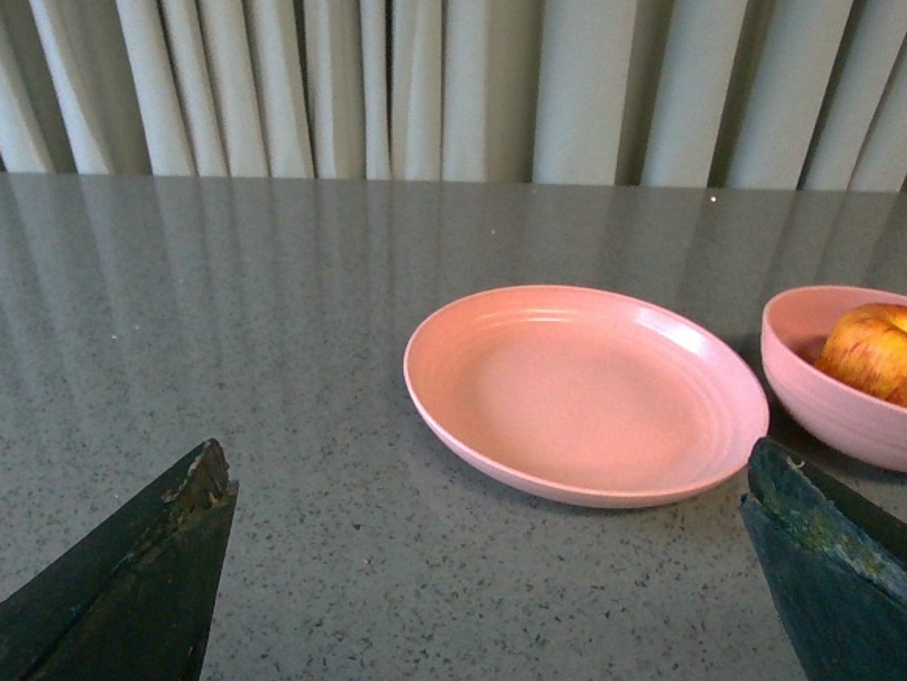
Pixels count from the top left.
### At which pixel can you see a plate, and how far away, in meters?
(585, 391), 0.364 m

